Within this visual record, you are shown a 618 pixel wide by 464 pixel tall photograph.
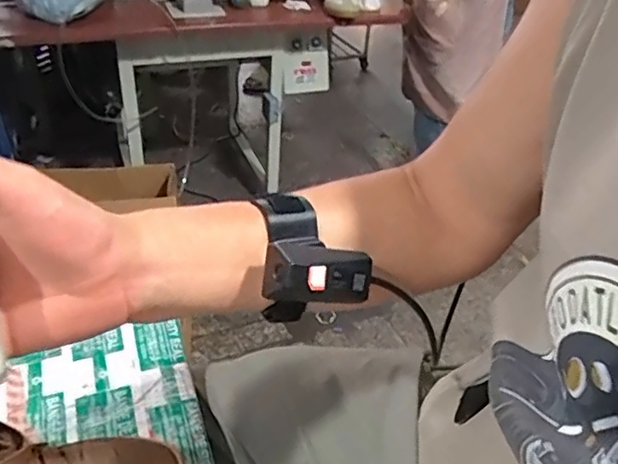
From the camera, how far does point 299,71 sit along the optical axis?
183.5 centimetres

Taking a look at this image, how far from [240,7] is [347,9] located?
305 mm

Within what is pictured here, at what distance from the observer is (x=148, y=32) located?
1.575 m

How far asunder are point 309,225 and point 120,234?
0.124 m

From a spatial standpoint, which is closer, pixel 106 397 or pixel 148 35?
pixel 106 397

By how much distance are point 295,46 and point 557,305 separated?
5.273 feet

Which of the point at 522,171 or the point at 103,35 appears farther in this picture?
the point at 103,35

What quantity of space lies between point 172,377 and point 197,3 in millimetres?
1325

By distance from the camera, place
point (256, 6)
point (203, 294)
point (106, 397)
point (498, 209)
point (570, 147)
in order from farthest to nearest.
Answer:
point (256, 6) > point (106, 397) > point (498, 209) > point (203, 294) > point (570, 147)

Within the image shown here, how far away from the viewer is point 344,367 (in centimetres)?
59.4

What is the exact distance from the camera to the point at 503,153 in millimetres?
375

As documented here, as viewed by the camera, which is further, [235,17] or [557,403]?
[235,17]

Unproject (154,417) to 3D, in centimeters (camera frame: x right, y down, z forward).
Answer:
(-15.4, 18.5, 59.5)

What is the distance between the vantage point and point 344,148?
7.906 ft

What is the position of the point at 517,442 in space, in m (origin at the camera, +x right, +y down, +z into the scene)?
(0.101, 0.101, 0.287)

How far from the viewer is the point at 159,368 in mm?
642

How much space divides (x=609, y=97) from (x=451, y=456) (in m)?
0.253

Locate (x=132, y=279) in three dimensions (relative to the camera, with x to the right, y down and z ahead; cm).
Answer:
(-9.7, 2.6, 32.9)

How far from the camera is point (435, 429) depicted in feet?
1.426

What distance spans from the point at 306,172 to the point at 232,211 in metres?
1.899

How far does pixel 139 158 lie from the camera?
186.4 centimetres

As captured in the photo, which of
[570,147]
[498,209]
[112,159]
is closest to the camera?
[570,147]

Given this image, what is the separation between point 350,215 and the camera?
1.376 ft
